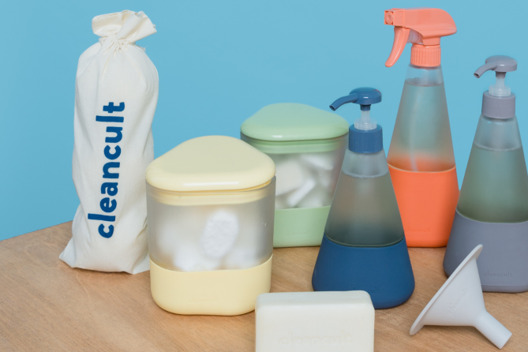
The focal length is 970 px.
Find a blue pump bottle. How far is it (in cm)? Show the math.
Location: (365, 219)
Edge pixels: (360, 88), (376, 307)
Span in pixels = √((376 − 360)² + (307 − 88)²) = 220 px
True span ≈ 20.2 cm
Depth = focal length × true span / span in pixels = 970 × 20.2 / 220 = 89.1 cm
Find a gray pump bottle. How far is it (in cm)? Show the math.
Location: (497, 197)
Edge pixels: (495, 58), (499, 290)
Span in pixels = √((499 − 495)² + (290 − 58)²) = 232 px
True span ≈ 22.1 cm
Depth = focal length × true span / span in pixels = 970 × 22.1 / 232 = 92.4 cm
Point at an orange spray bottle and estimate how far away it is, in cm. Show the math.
Location: (422, 129)
Edge pixels: (417, 10), (427, 245)
Span in pixels = √((427 − 417)² + (245 − 10)²) = 235 px
True span ≈ 24.2 cm
Depth = focal length × true span / span in pixels = 970 × 24.2 / 235 = 99.9 cm
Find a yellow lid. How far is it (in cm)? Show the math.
Location: (210, 166)
Edge pixels: (145, 172), (273, 162)
Span in pixels = √((273 − 145)² + (172 − 162)²) = 128 px
True span ≈ 11.7 cm
Depth = focal length × true span / span in pixels = 970 × 11.7 / 128 = 88.7 cm
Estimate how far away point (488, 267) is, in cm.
92.3
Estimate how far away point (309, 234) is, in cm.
102.4
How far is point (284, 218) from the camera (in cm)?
101.2
